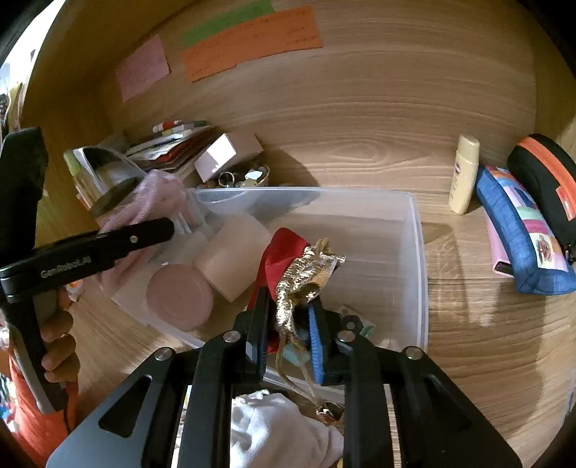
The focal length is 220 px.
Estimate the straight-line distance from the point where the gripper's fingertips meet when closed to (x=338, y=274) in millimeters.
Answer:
98

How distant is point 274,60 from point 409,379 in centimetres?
32.4

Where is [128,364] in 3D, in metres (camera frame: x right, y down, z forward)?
(-0.173, 0.138, 0.170)

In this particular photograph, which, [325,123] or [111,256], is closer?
[111,256]

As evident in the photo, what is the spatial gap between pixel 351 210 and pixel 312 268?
0.107 m

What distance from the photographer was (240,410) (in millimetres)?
92

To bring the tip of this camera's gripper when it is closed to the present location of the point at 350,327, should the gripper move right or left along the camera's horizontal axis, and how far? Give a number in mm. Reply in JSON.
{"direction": "right", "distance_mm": 47}

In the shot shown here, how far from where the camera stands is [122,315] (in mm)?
225

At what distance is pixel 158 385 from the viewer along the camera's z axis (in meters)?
0.048

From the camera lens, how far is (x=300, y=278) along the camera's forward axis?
4.18 inches

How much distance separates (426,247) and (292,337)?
19.4 centimetres

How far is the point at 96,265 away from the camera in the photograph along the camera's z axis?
3.48 inches

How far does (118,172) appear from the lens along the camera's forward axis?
26.6 centimetres

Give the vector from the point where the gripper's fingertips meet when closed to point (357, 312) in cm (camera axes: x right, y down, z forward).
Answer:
(6.1, 2.6, 4.8)

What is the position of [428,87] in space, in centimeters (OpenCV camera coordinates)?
(17.4, -18.5, 18.0)

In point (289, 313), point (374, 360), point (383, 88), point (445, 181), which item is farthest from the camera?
point (445, 181)

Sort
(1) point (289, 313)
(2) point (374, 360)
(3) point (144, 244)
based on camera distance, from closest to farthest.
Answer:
1. (2) point (374, 360)
2. (1) point (289, 313)
3. (3) point (144, 244)

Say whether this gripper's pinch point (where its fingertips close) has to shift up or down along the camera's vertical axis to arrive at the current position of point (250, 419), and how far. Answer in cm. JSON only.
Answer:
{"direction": "down", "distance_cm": 5.7}

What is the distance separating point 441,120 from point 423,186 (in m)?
0.103

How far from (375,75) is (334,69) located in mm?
51

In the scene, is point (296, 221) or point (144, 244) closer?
point (144, 244)

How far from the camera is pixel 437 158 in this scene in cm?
23.7

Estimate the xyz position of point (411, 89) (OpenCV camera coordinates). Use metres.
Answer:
(0.154, -0.182, 0.192)

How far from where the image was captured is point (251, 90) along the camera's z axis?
255 millimetres

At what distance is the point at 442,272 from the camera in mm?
181

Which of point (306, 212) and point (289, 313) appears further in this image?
point (306, 212)

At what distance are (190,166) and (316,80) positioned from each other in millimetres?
205
